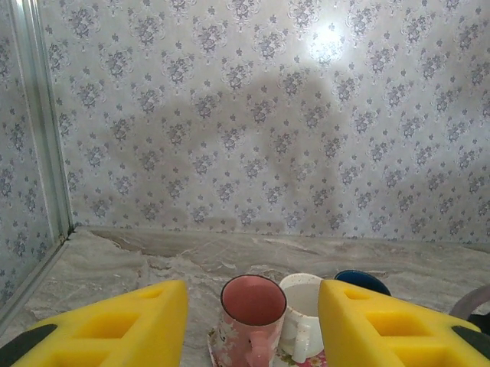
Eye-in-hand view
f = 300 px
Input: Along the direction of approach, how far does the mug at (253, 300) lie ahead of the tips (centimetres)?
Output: Something like 24.4 cm.
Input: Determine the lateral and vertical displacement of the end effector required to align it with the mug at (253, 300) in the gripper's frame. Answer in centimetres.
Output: Shift 0.2 cm right and 26.1 cm down.
